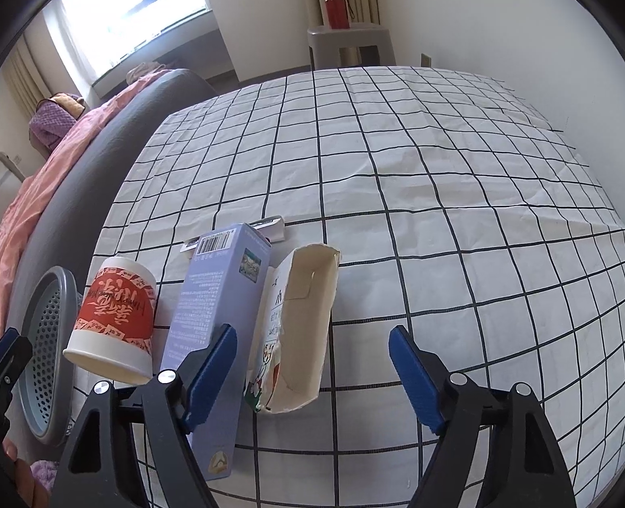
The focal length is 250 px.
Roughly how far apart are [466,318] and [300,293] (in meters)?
0.10

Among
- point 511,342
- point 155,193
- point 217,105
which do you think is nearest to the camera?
point 511,342

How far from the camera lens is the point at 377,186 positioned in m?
0.19

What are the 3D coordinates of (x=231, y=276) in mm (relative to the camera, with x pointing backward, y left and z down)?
(-123, 42, 11)

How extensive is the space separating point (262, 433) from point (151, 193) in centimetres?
27.8

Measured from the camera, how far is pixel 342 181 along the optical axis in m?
0.19

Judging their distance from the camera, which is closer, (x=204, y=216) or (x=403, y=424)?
(x=403, y=424)

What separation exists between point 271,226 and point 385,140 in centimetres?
14.4

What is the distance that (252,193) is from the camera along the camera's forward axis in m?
0.21

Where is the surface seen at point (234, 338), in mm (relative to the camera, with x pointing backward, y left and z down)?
(-107, 37, 39)

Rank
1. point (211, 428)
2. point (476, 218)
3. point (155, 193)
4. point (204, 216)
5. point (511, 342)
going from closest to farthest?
point (211, 428)
point (511, 342)
point (476, 218)
point (204, 216)
point (155, 193)

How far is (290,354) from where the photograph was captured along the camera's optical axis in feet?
0.34

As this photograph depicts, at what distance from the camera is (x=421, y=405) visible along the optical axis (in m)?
0.07

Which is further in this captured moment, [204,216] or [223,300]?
[204,216]

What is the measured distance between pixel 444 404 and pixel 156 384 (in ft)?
0.31

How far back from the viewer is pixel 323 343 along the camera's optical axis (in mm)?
107

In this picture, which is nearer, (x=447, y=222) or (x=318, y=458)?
(x=318, y=458)

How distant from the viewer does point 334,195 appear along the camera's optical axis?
7.38 inches

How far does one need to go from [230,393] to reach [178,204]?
0.20 m

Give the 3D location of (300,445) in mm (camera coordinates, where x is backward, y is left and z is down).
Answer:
(-106, 7, 105)

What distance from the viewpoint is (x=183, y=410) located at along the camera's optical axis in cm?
6.0

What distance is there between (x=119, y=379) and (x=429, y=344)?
20.5 cm

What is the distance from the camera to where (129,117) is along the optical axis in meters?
0.50
